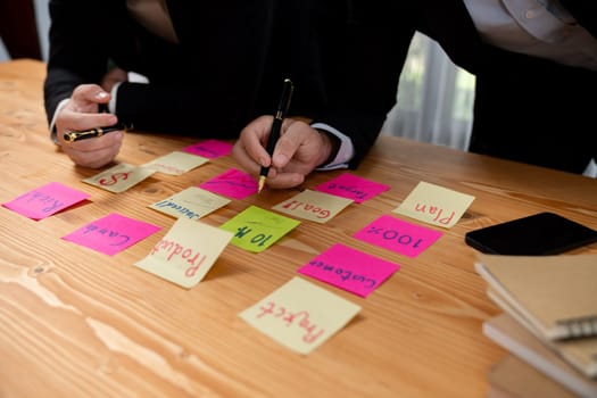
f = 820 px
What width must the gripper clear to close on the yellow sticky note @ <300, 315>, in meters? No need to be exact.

0.07 meters.

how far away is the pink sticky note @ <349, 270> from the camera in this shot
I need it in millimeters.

809 millimeters.

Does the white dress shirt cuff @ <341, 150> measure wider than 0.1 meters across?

No.

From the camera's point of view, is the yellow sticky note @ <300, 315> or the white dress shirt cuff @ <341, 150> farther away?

The white dress shirt cuff.

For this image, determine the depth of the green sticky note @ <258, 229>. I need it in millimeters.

881 millimeters.

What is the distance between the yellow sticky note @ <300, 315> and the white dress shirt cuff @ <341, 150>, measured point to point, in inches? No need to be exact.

13 inches.

